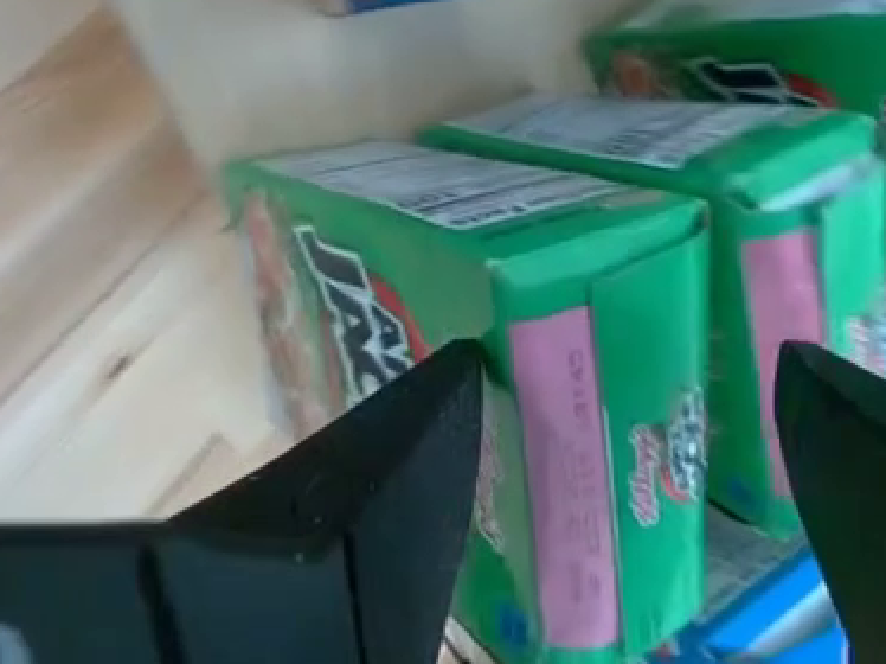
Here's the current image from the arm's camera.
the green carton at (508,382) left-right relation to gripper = left
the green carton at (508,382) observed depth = 0.11 m
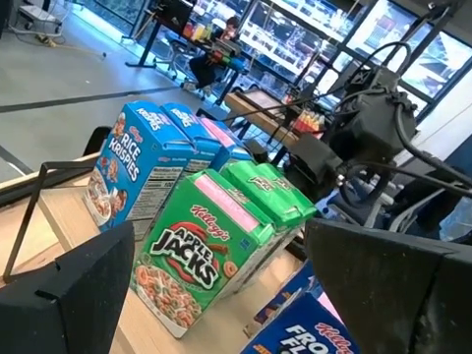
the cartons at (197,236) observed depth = 0.24 m
